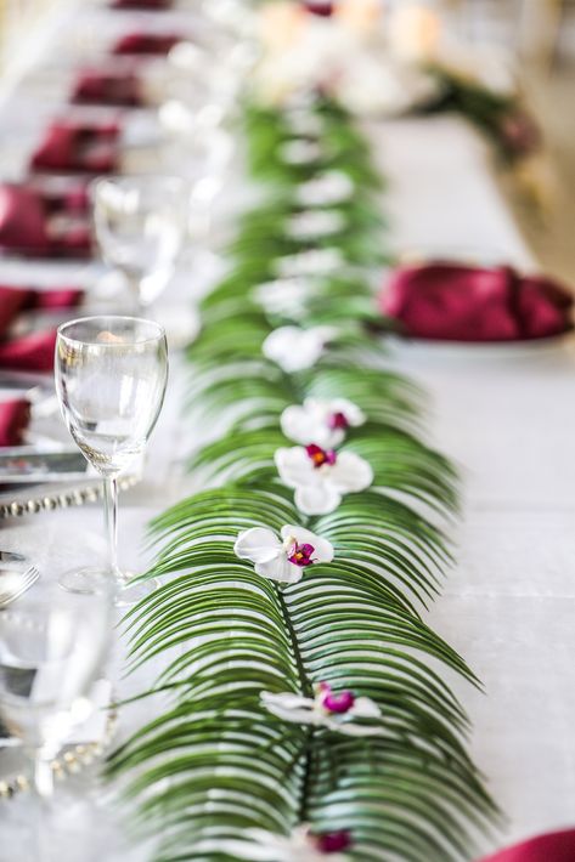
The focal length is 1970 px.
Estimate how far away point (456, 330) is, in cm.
186.0
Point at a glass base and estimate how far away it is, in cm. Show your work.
Position in the image: (103, 580)
Edges: (60, 578), (156, 589)
Size in the image = sqrt((156 - 60)**2 + (589 - 578)**2) = 97 px
Real size ~ 6.5 cm
Depth = focal length * real size / size in the image = 1970 * 6.5 / 97 = 132.0 cm
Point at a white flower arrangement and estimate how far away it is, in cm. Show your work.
Position in the image: (326, 710)
Edges: (261, 701), (381, 718)
Size in the image = sqrt((381 - 261)**2 + (718 - 701)**2) = 121 px
Real size ~ 7.1 cm
Depth = focal length * real size / size in the image = 1970 * 7.1 / 121 = 115.6 cm
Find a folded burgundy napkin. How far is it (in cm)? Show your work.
Position in the image: (78, 148)
Edges: (33, 153), (118, 143)
Size in the image = sqrt((118 - 33)**2 + (153 - 143)**2) = 86 px
Real size ~ 10.9 cm
Depth = focal length * real size / size in the image = 1970 * 10.9 / 86 = 249.7 cm
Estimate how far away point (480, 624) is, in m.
1.346
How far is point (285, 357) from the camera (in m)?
1.753
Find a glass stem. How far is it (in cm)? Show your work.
Position in the image: (112, 525)
Edges: (108, 476), (119, 583)
Size in the image = sqrt((119 - 108)**2 + (583 - 476)**2) = 108 px
Real size ~ 7.3 cm
Depth = focal length * real size / size in the image = 1970 * 7.3 / 108 = 133.2 cm
